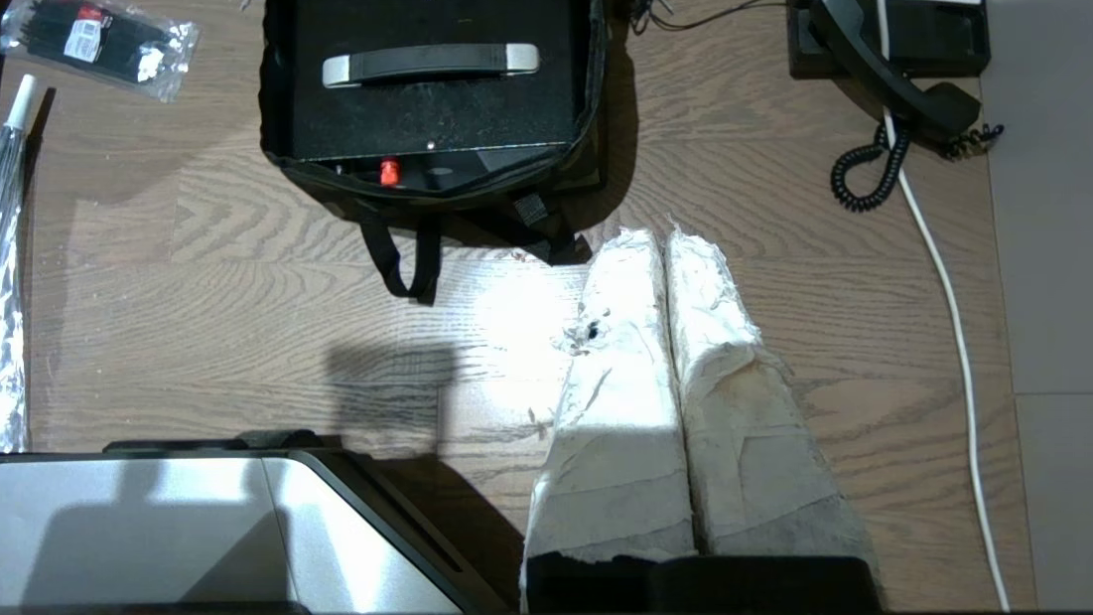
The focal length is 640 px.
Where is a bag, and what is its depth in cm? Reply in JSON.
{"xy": [437, 42], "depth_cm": 59.2}
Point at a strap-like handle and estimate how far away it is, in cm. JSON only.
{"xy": [379, 243], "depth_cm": 60.7}
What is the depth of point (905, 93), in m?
0.661
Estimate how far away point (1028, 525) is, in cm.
65.3
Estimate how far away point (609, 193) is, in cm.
72.2
